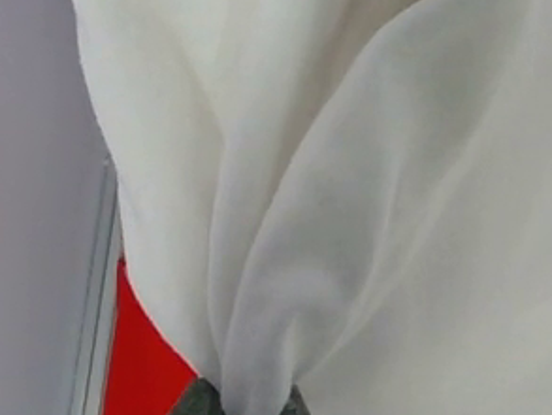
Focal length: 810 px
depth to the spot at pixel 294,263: 13.3 centimeters.
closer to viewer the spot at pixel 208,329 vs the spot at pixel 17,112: The spot at pixel 208,329.
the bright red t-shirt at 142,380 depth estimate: 43.4 centimeters.
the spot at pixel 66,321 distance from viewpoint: 50.5 centimeters.
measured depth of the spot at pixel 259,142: 13.7 centimeters.
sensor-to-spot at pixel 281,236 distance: 13.2 centimeters.
